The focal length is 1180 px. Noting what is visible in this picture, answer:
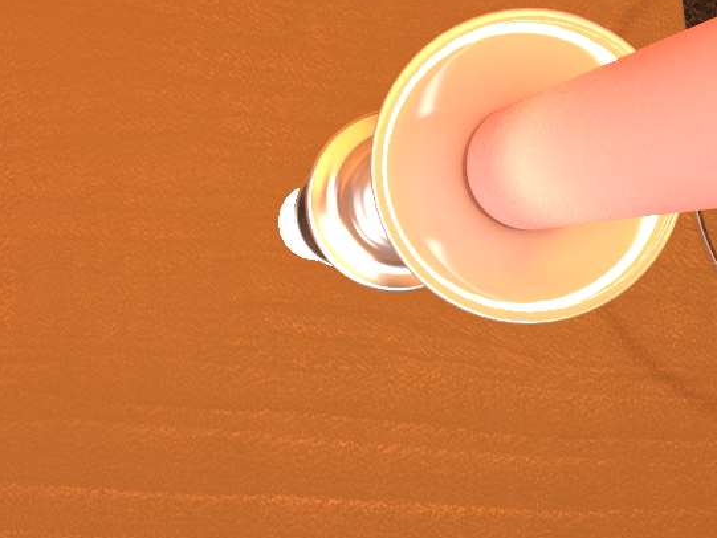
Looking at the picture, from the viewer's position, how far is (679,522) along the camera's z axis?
29 centimetres

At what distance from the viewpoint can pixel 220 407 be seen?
28 centimetres

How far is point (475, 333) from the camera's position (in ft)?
0.94

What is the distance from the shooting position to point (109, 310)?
0.28m

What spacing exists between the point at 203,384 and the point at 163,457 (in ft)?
0.07

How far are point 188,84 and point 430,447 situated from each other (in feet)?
0.34

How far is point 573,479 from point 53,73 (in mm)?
158

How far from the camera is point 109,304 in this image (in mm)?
278

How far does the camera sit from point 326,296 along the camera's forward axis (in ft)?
0.93

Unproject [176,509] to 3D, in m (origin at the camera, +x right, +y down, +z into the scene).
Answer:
(-0.04, 0.06, 0.28)

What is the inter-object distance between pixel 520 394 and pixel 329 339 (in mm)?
48

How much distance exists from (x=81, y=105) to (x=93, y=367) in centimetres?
6

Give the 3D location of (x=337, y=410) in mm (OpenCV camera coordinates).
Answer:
(-5, 34, 284)

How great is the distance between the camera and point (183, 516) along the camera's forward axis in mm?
281

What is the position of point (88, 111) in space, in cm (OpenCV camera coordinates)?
(-6, -4, 28)

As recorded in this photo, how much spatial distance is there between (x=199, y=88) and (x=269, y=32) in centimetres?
2

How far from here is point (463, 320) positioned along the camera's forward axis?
0.94 ft

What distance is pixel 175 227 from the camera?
0.28m
